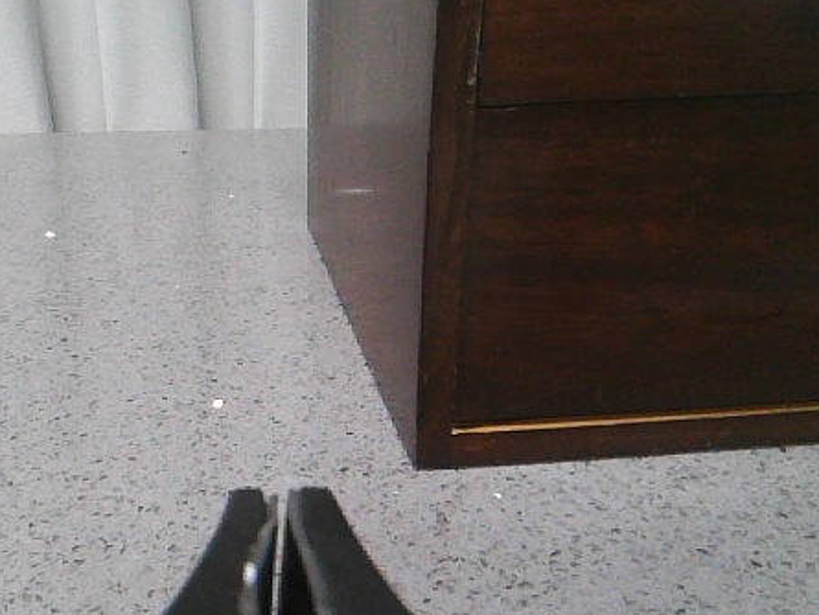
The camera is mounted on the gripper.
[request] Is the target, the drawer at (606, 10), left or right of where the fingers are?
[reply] Right.
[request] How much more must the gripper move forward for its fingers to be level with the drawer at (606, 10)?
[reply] About 15.5 centimetres.
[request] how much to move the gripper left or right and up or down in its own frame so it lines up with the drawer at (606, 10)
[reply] Right: 8.9 centimetres, up: 5.8 centimetres.
